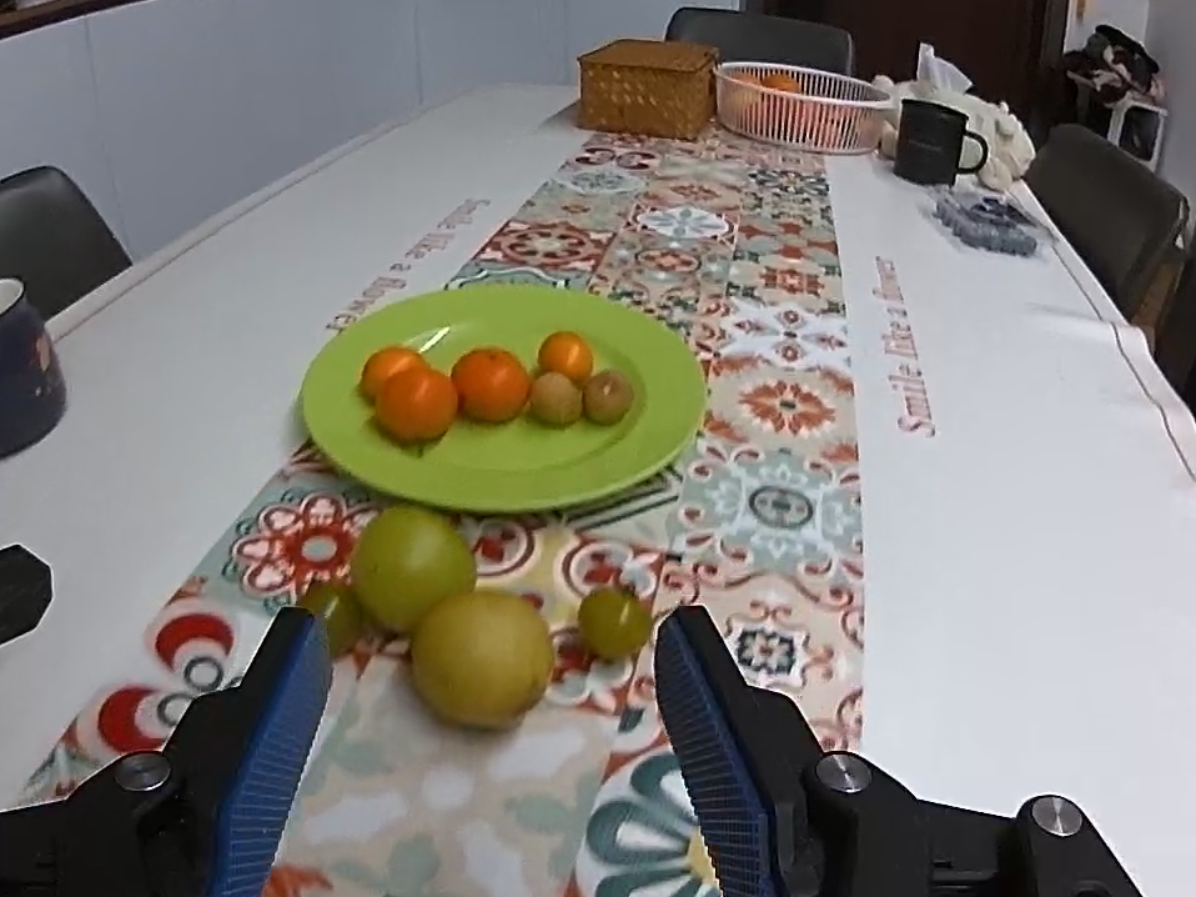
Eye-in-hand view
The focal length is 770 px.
Operator: Is the plate @ x=512, y=466 farther from the camera than the large yellow-green fruit @ x=483, y=659, or is it the other way around?
Robot: plate
Operator: How wide does the hand have to open to take the large yellow-green fruit @ x=483, y=659 in cm? Digits only.
Robot: 4.8
Operator: How far back from the lens is the round brown fruit @ x=553, y=399 in cm? Digits only.
Robot: 39.6
